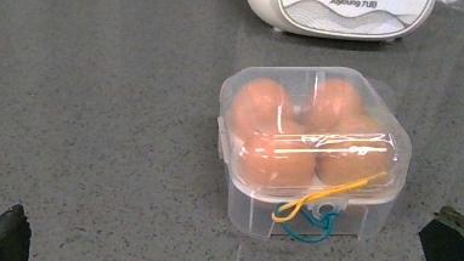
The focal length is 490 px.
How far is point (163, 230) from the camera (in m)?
0.28
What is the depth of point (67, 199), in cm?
30.3
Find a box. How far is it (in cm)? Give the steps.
Pixel: (306, 132)
Edges: (220, 154), (409, 154)
Size in the image = 409 - 220 = 189 px
Actual size: about 10.4 cm
Distance from the camera = focal length * actual size / size in the image = 490 * 10.4 / 189 = 27.0 cm
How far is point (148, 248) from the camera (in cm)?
27.2
